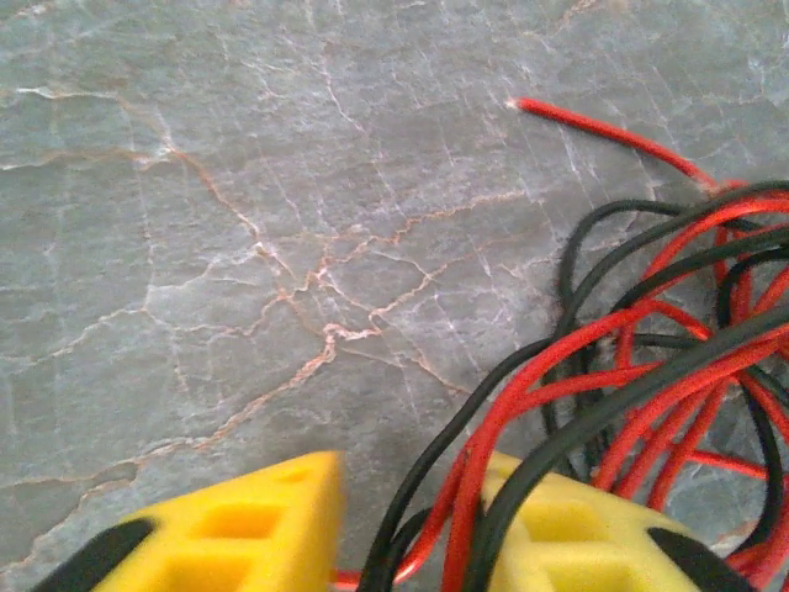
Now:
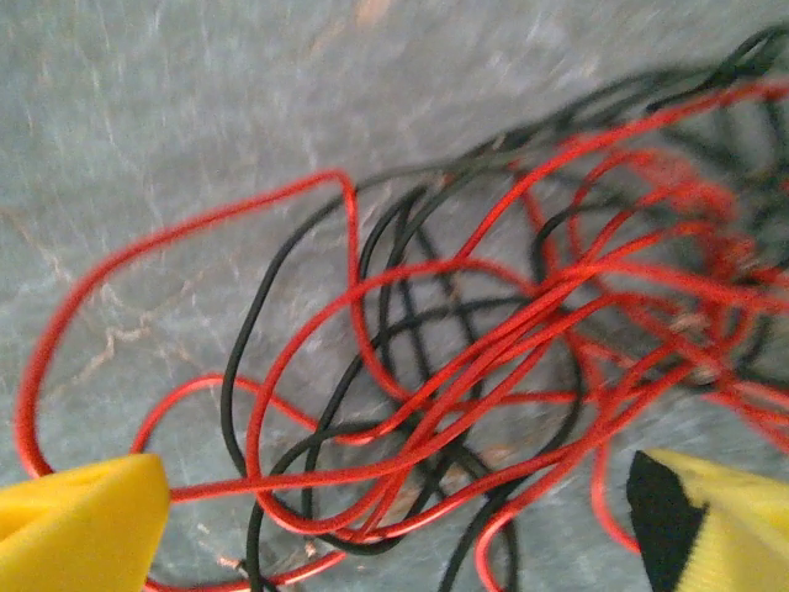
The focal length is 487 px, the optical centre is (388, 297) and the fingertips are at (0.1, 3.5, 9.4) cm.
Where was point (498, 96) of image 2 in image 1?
[757, 107]
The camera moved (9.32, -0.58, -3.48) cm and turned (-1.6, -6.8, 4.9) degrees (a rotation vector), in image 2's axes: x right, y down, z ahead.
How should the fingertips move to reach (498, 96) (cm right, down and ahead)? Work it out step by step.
Same point in image 1: (757, 107)
Lens distortion: small
Corrected for the turn = (757, 107) rotated by (1.6, 6.8, -4.9) degrees = (842, 33)
Shift in x = 842 - 498 = 344 px
Pixels from centre = 842 - 388 = 454 px
Depth = (focal length × move right - pixels from centre × move ahead) / shift = (487 × 9.32 - 454 × (-3.48)) / 344 = (4538.84 - (-1579.92)) / 344 = 6118.76 / 344 = 17.8 cm
Right of the camera = (x - centre x) × depth / focal length = (498 - 388) × 17.8 / 487 = 4.0 cm
Down from the camera = (y - centre y) × depth / focal length = (96 - 297) × 17.8 / 487 = -7.3 cm
From the fingertips = (right, down, depth) - fingertips = (4.0, -7.3, 17.8) - (0.1, 3.5, 9.4) = (3.9, -10.8, 8.4) cm
If I closed now, would that point be between the fingertips? no
